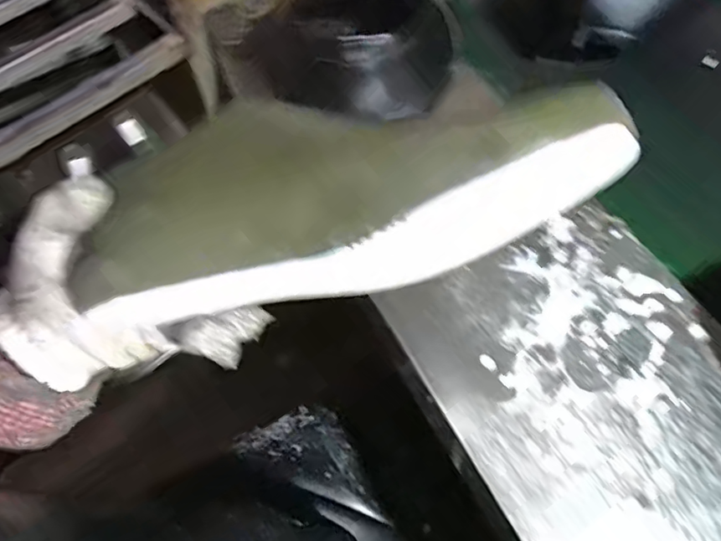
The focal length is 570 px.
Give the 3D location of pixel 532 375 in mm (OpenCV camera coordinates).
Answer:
(124, 76, 410)

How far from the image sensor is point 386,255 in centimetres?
26.7

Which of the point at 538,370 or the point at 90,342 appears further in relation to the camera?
the point at 538,370

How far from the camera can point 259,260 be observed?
263 mm

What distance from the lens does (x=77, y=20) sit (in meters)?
0.615

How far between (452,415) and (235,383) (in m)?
0.348

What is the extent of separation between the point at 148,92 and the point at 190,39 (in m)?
0.072

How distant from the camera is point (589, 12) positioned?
541 mm

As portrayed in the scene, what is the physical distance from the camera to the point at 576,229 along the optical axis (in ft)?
1.570

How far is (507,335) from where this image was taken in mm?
426

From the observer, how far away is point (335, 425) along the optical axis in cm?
61.4

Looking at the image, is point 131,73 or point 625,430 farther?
point 131,73

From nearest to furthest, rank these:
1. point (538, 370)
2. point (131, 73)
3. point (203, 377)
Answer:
point (538, 370) → point (131, 73) → point (203, 377)

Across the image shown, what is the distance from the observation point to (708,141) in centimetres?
68.2

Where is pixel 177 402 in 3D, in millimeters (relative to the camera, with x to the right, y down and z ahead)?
(-212, 153, 662)

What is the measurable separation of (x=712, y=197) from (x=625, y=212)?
9.8cm

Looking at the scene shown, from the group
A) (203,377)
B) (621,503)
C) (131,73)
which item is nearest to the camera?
(621,503)

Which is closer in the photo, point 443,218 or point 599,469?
point 443,218

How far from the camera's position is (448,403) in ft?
1.327

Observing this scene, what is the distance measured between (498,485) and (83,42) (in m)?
0.616

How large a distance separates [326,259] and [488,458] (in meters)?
0.206

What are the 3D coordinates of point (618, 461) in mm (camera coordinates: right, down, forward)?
(170, 126, 376)

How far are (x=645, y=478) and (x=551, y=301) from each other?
5.40 inches
